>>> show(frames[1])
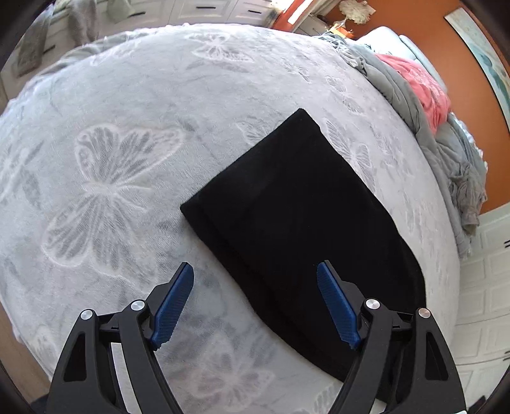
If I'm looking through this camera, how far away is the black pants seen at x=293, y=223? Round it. Approx. 17 centimeters
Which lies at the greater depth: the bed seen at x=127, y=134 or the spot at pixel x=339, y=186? The spot at pixel x=339, y=186
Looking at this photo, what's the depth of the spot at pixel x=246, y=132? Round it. Approx. 18 centimeters
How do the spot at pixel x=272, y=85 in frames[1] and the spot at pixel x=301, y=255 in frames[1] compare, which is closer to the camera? The spot at pixel x=301, y=255 in frames[1]
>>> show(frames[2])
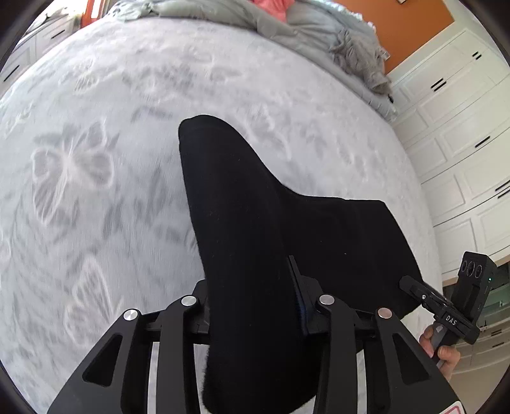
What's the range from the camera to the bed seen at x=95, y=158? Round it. Approx. 16 centimeters
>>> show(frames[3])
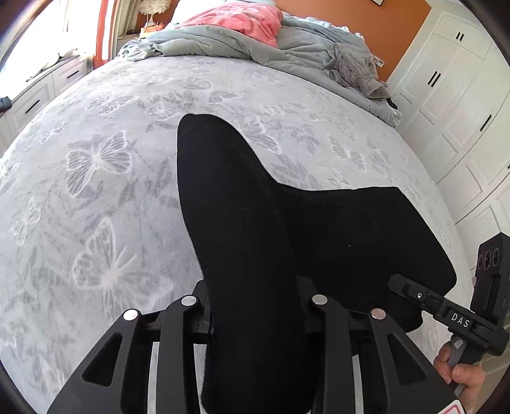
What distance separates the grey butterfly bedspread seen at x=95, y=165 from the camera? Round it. Approx. 21 centimeters
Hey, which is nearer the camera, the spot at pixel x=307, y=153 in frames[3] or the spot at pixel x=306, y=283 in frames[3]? The spot at pixel x=306, y=283 in frames[3]
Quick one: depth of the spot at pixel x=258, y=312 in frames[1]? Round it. Approx. 14 centimeters
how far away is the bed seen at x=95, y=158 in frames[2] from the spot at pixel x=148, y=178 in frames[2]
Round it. Approx. 7 centimeters
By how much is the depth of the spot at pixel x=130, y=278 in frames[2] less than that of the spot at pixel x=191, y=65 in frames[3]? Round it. 38 centimeters
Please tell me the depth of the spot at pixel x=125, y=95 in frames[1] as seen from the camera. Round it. Approx. 13 centimeters
